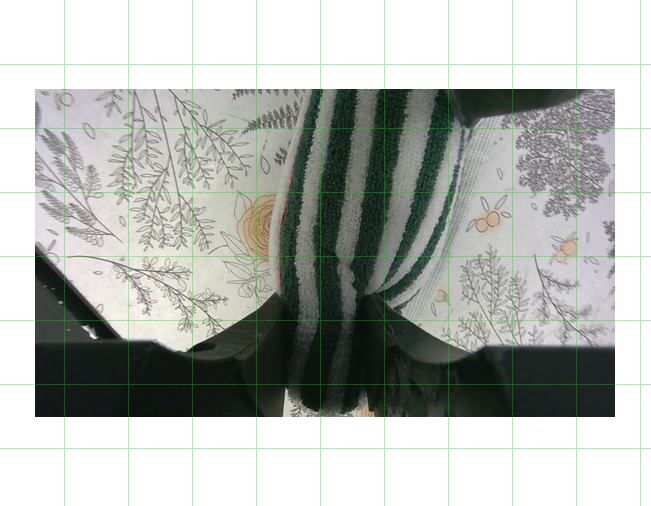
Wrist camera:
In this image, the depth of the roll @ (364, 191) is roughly 108 mm.
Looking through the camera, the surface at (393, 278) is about 124 mm away.
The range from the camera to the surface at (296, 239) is 111 mm.
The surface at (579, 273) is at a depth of 201 mm.
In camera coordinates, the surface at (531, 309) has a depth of 203 mm.
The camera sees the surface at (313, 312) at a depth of 115 mm.
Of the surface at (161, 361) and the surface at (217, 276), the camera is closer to the surface at (161, 361).
